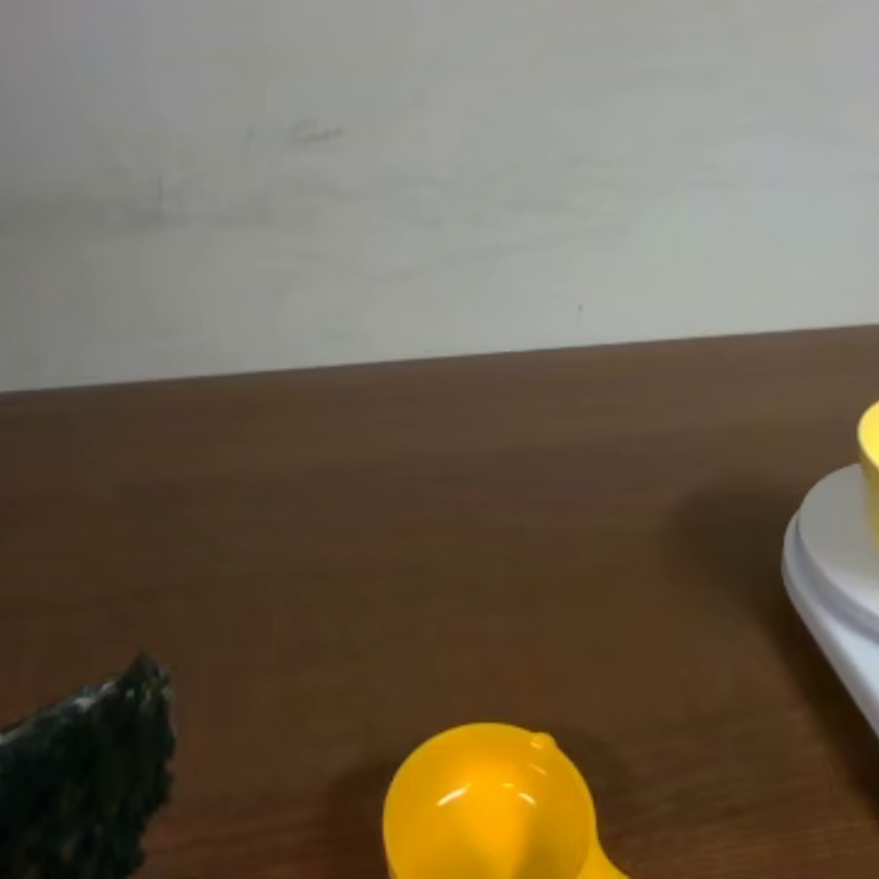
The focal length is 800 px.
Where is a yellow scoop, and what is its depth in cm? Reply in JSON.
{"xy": [487, 816], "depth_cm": 25.8}
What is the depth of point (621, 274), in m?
0.620
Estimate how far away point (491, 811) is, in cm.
25.9
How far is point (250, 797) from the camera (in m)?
0.286
